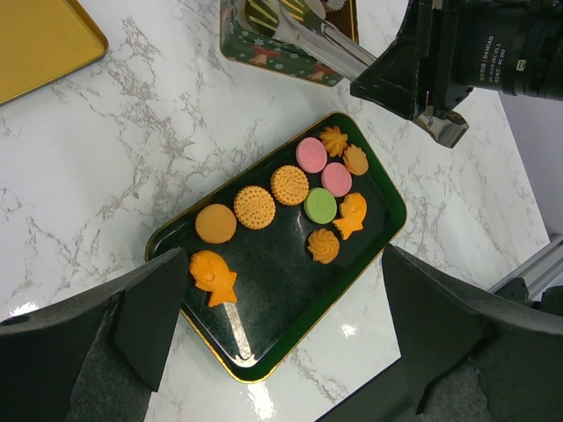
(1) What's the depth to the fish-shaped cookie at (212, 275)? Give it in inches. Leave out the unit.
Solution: 13.3
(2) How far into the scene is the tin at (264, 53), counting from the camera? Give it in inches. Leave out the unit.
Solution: 15.6
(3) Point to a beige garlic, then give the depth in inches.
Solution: not in the image
